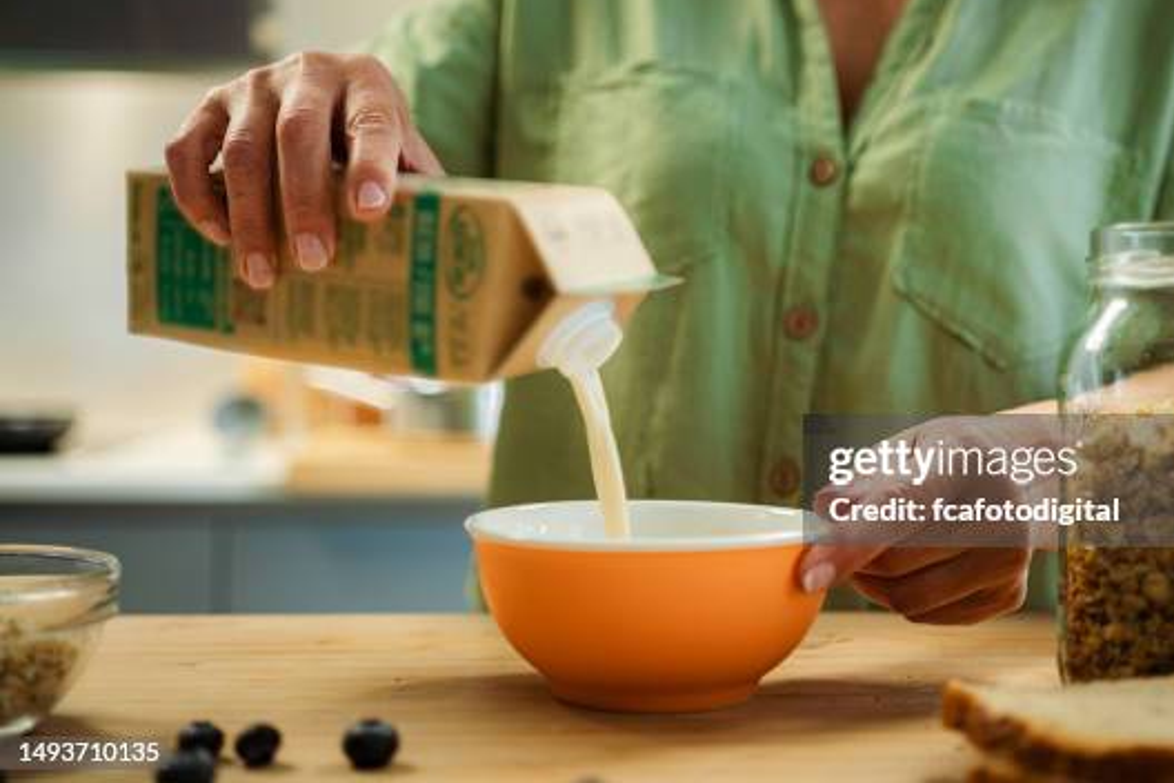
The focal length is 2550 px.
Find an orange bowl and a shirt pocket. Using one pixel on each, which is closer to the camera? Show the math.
Orange bowl: pixel (645, 599), depth ≈ 94.6 cm
Shirt pocket: pixel (1006, 230), depth ≈ 128.8 cm
Comparison: 94.6 < 128.8
Closer: orange bowl
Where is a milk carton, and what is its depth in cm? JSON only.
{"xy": [399, 279], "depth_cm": 92.9}
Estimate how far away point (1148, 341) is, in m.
0.96
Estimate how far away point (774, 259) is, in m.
1.30
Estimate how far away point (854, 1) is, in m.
1.35
